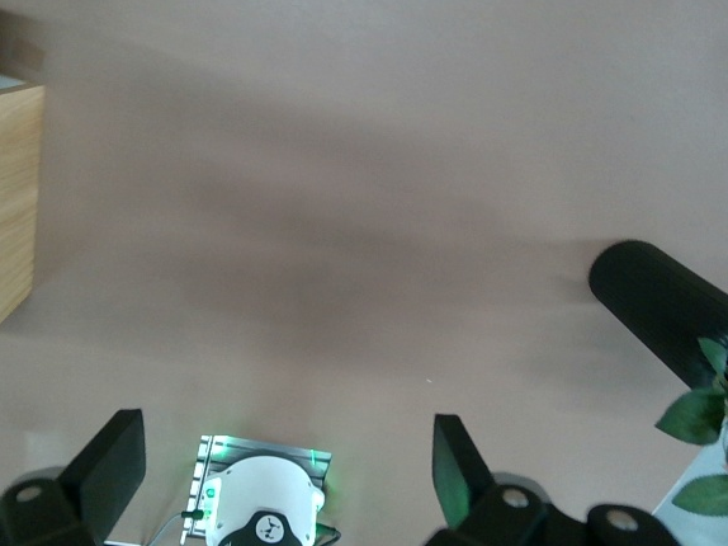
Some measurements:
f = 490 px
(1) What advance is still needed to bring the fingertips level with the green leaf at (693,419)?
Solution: 9.2 inches
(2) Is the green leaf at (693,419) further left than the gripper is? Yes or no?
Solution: No
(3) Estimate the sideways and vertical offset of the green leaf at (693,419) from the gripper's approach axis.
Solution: Right 12.8 inches, down 4.6 inches
